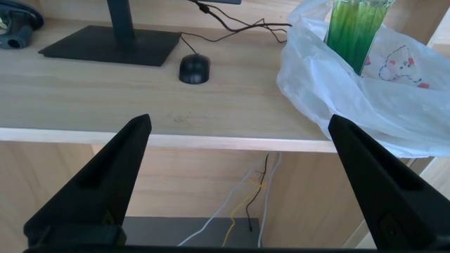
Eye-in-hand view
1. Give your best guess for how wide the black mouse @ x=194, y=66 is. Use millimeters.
Roughly 48 millimeters
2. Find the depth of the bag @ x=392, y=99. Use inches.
Roughly 9 inches
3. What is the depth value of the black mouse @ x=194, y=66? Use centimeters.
Roughly 38 centimeters
